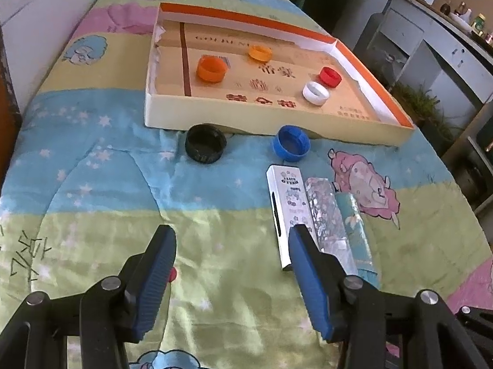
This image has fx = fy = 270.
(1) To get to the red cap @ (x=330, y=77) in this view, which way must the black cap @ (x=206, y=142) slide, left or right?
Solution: right
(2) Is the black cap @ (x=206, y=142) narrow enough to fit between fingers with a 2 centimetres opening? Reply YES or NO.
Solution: NO
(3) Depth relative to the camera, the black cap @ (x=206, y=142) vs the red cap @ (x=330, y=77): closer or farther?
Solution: closer
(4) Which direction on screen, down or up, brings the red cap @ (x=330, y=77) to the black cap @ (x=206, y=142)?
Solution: down
